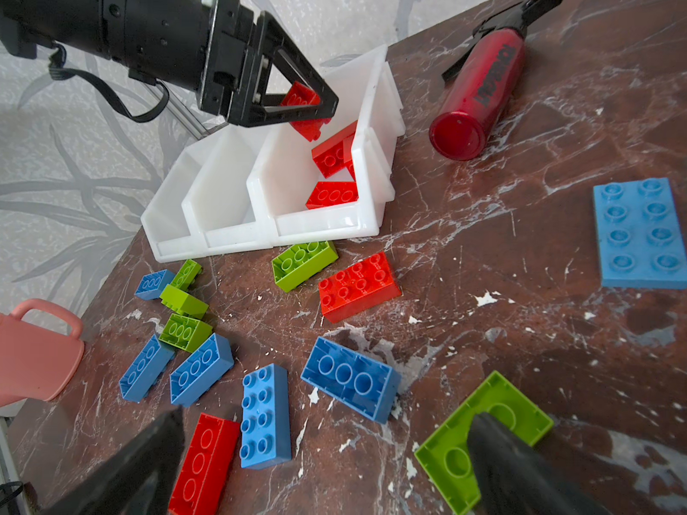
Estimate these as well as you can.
### Of the two, the spot at (600, 45) and the lime green lego at (450, 451), which one is farther back? Answer in JSON.
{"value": "spot at (600, 45)"}

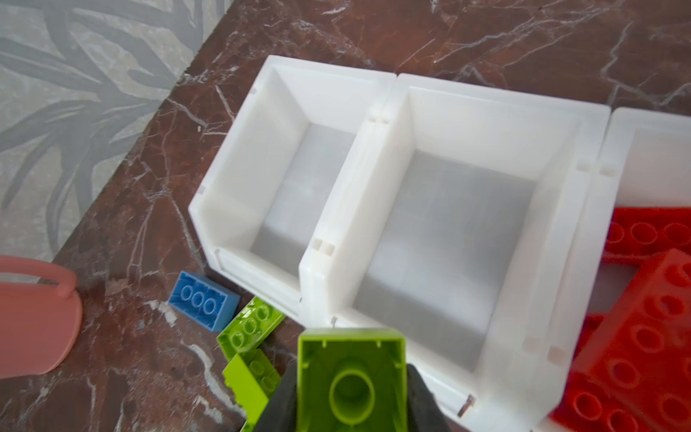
### Of the two, the spot at (489, 156) and the lime green brick at (350, 391), which one is farther back? Answer in JSON.
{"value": "spot at (489, 156)"}

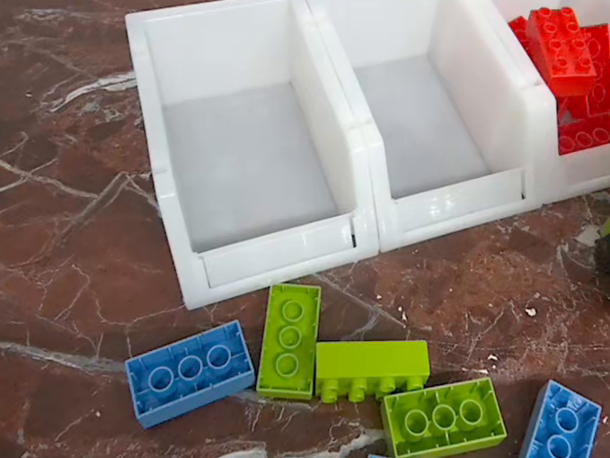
### Of the two, the spot at (549, 426) and the spot at (61, 298), which one is farther back? Answer in JSON.
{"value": "spot at (61, 298)"}

